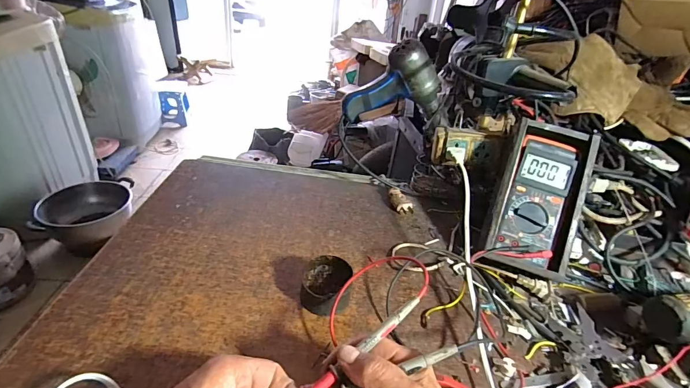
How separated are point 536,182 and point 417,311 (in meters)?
0.251

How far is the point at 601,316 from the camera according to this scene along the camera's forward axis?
0.463 metres

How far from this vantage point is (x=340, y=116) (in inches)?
81.92

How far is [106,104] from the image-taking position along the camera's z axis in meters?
1.938

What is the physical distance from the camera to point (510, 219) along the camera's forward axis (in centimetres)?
51.3

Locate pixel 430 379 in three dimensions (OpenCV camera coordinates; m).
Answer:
(0.066, 0.143, 0.289)

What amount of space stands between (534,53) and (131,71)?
2.102 meters

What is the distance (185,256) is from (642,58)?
902mm

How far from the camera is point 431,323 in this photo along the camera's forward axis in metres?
0.431

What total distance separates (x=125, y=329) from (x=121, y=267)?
0.091m

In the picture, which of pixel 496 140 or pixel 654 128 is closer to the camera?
pixel 496 140

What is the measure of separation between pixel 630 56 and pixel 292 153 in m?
1.641

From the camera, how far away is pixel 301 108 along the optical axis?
2.485 m

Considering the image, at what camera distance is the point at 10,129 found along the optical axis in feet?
4.368

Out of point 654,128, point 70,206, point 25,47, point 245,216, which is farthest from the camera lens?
point 70,206

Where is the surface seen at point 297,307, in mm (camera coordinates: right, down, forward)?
(-54, 129, 425)

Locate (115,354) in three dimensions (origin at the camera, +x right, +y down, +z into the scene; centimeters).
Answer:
(-21.6, 15.0, 35.1)

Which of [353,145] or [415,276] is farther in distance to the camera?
[353,145]

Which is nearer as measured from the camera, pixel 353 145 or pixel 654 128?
pixel 654 128

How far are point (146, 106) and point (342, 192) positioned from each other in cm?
206.2

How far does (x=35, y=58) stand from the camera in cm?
138.6

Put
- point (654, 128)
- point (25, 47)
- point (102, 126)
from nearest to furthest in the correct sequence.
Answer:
point (654, 128)
point (25, 47)
point (102, 126)

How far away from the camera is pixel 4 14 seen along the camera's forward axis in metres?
1.314
